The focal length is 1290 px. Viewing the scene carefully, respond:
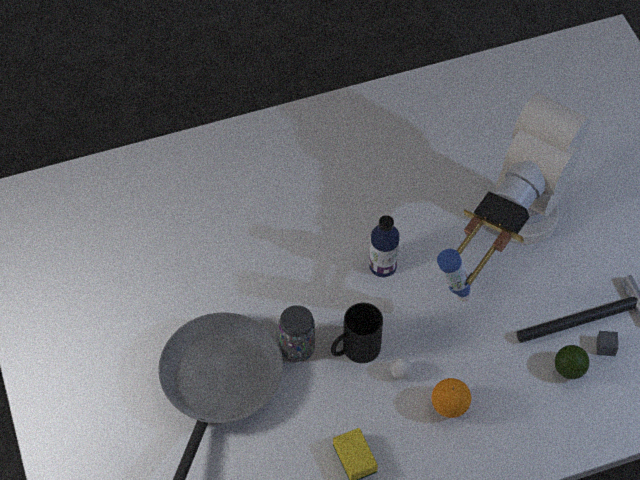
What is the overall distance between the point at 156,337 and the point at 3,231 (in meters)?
0.42

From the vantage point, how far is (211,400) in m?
2.48

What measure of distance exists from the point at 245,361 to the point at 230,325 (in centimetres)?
7.9

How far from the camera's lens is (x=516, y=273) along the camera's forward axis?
2.64 m

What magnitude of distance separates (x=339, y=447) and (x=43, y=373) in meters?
0.60

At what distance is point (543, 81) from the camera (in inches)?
115.13

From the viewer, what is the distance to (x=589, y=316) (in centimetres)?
256.0

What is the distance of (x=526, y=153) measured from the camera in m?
2.47

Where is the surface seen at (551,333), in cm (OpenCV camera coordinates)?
(45.9, 18.5, 255.3)

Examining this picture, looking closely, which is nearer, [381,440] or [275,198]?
[381,440]

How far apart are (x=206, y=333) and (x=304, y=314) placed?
22.2 cm

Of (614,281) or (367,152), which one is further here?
(367,152)

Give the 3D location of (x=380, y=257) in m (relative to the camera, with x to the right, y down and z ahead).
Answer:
(0.121, 0.035, 2.577)

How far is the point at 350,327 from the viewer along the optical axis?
253.8cm

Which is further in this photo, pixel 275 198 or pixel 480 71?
pixel 480 71

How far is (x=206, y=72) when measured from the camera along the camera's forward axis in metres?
3.73

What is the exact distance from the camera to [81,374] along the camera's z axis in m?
2.52
